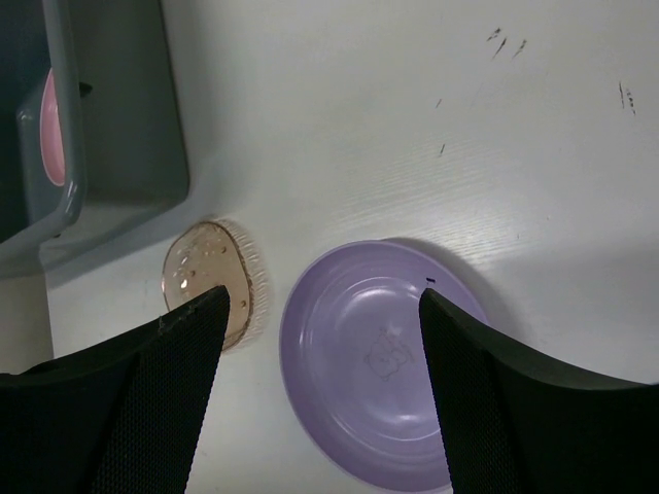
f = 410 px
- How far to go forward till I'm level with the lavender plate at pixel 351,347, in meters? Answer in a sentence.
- Only counting the approach direction, the lavender plate at pixel 351,347 is forward of the fingertip plane by 0.08 m.
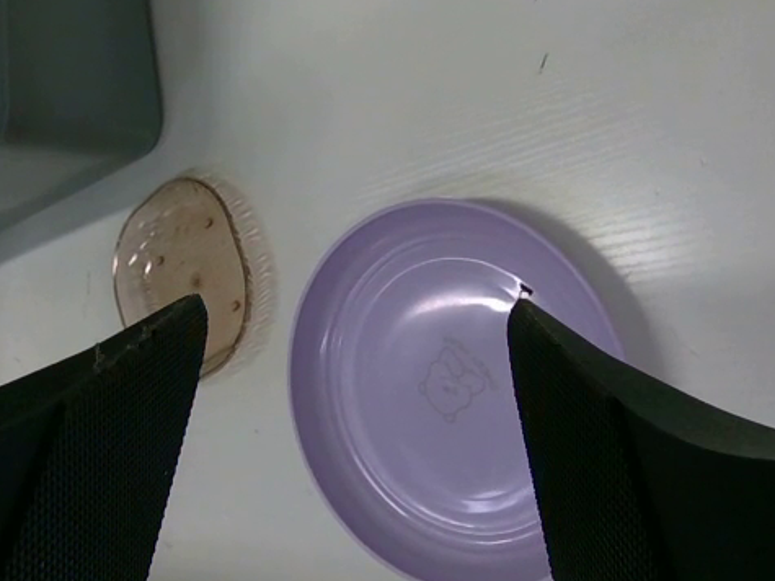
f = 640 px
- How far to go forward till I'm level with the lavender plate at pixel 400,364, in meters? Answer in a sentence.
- Only counting the approach direction, the lavender plate at pixel 400,364 is forward of the fingertip plane by 0.09 m.
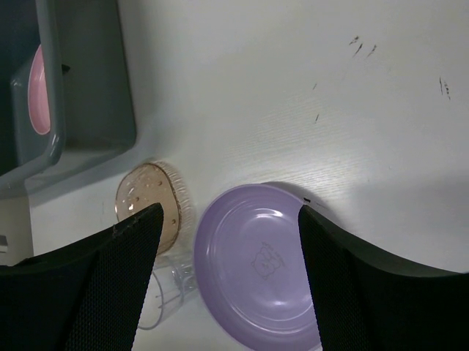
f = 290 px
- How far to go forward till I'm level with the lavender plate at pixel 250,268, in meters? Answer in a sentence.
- Only counting the approach direction, the lavender plate at pixel 250,268 is forward of the fingertip plane by 0.06 m.
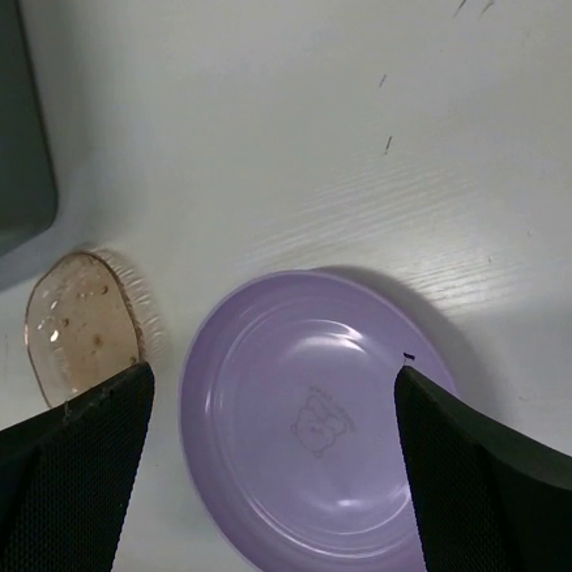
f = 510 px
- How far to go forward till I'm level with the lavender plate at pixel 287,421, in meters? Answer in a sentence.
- Only counting the approach direction, the lavender plate at pixel 287,421 is forward of the fingertip plane by 0.08 m.
